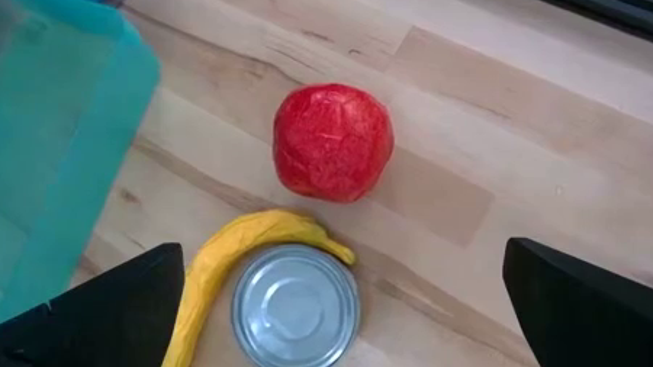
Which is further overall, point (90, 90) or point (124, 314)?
point (90, 90)

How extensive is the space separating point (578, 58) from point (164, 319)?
334 mm

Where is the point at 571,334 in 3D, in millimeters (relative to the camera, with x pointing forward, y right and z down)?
(87, 44, 27)

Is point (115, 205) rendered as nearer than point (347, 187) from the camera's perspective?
No

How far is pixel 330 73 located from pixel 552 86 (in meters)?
0.16

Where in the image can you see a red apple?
[333, 142]

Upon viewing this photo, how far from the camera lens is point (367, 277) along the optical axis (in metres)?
0.33

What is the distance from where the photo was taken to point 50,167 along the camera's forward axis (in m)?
0.40

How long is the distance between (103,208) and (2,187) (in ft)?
0.35

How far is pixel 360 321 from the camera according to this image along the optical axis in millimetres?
328

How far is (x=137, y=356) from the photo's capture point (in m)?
0.08

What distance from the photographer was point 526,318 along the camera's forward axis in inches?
3.96

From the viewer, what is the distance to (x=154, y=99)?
0.39m

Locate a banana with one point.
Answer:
(212,290)

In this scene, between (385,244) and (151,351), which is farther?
(385,244)

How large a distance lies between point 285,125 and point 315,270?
97 mm

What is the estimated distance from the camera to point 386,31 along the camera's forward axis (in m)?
0.36

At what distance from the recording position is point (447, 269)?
0.32 metres

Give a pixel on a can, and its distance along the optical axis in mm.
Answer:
(295, 309), 309 mm

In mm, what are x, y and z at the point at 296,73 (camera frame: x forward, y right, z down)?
(371, -24, -86)
